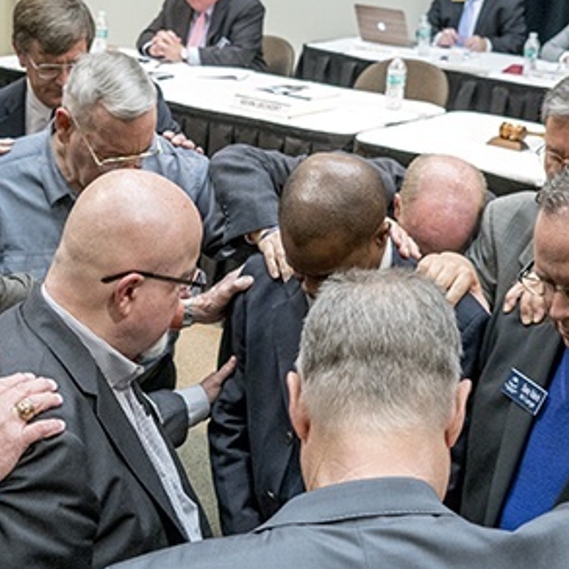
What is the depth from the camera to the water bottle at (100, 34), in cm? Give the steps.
Edge pixels: (103, 11), (99, 51)
Actual size across the line of sight ≈ 24.2 cm
Size in pixels = sqrt((103 - 99)^2 + (51 - 11)^2) = 40 px
Focal length ≈ 1050 px
Distance = focal length * actual size / size in pixels = 1050 * 24.2 / 40 = 635.2 cm
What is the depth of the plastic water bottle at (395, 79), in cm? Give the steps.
Edge pixels: (398, 57), (393, 107)
Actual size across the line of sight ≈ 25.5 cm
Size in pixels = sqrt((398 - 393)^2 + (107 - 57)^2) = 50 px
Distance = focal length * actual size / size in pixels = 1050 * 25.5 / 50 = 535.5 cm
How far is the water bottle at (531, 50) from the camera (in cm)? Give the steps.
Edge pixels: (529, 32), (529, 74)
Actual size across the line of sight ≈ 27.4 cm
Size in pixels = 74 - 32 = 42 px
Distance = focal length * actual size / size in pixels = 1050 * 27.4 / 42 = 685.0 cm
